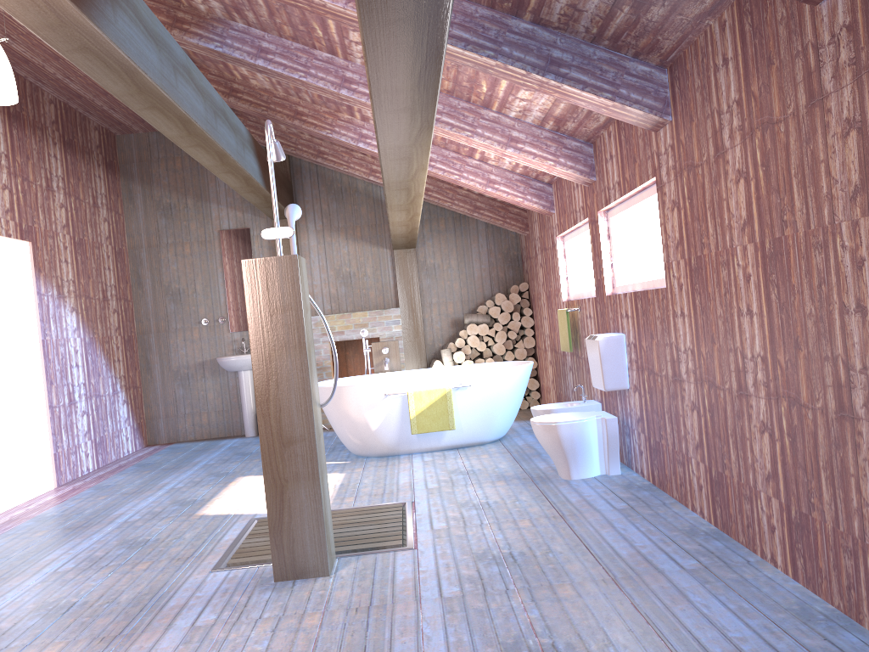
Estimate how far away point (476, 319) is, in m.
8.50
